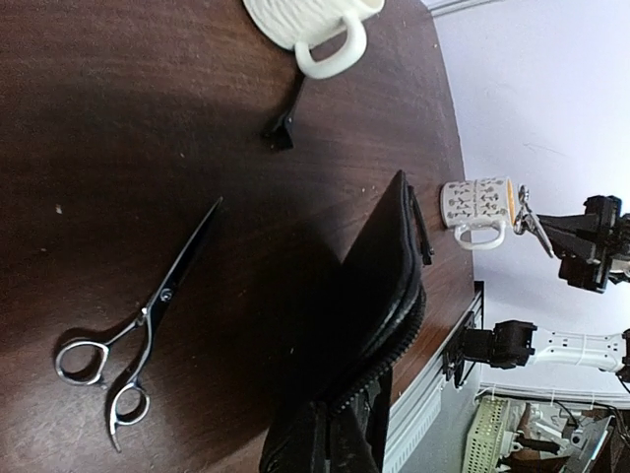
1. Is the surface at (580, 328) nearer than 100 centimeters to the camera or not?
Yes
